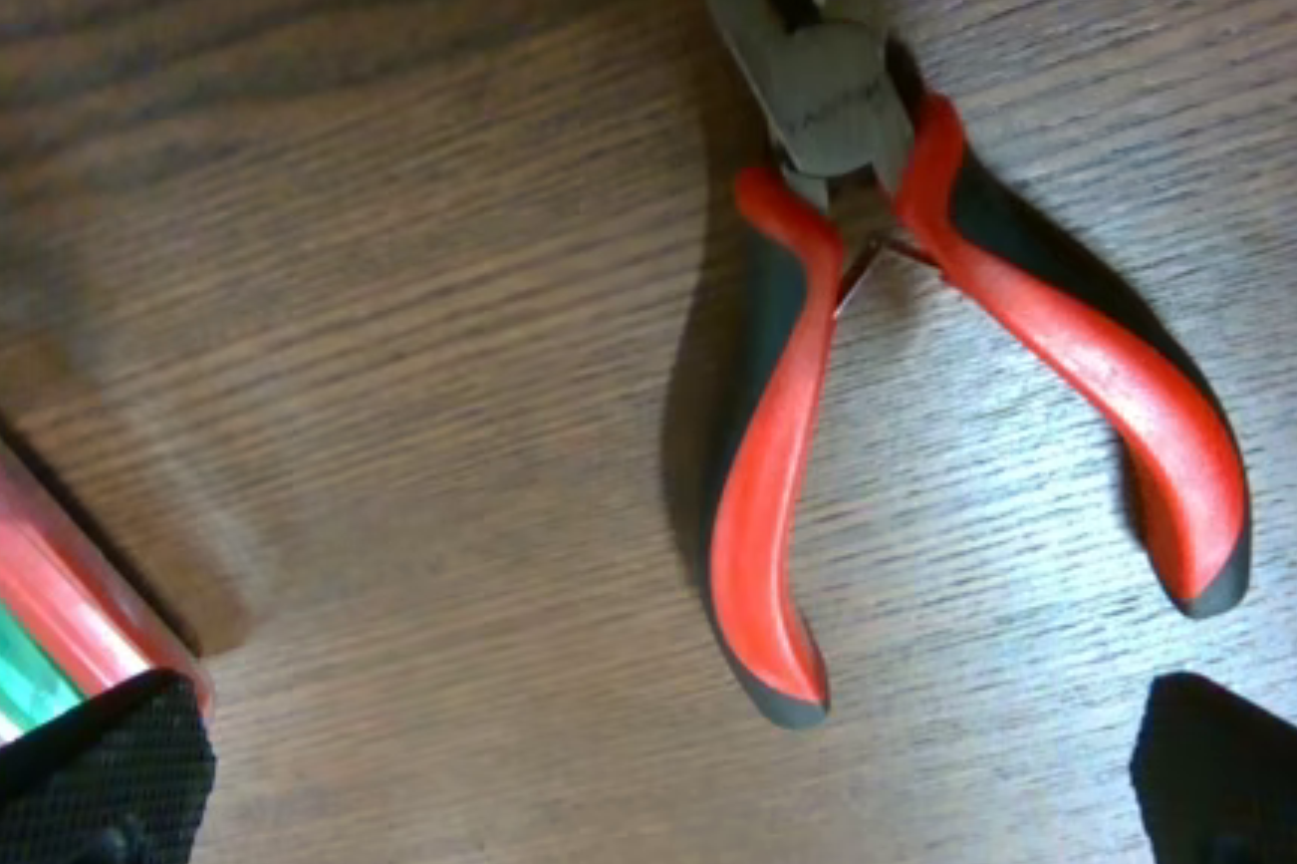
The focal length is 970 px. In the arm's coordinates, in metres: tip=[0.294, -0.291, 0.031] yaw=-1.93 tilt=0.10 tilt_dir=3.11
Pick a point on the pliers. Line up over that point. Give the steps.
Pliers: at (844, 127)
Spot straight below the gripper: (657, 476)
Gap right in the image ~ 0.018 m
Gap up in the image ~ 0.051 m
Image right, in the arm's axes = (cos(yaw), sin(yaw)) = (cos(-1.93), sin(-1.93)) = (-0.352, -0.936)
Image up, in the arm's axes = (-sin(yaw), cos(yaw)) = (0.936, -0.352)
Move = gap right * image right + gap up * image up = 0.018 * (-0.352, -0.936) + 0.051 * (0.936, -0.352) = (0.041, -0.035) m
Goal = tip + move = (0.294, -0.291) + (0.041, -0.035) = (0.335, -0.326) m
Distance to move = sqrt(0.041**2 + (-0.035)**2) = 0.054 m
Lined up before the move (within 0.02 m)? 0.054 >= 0.02, so no
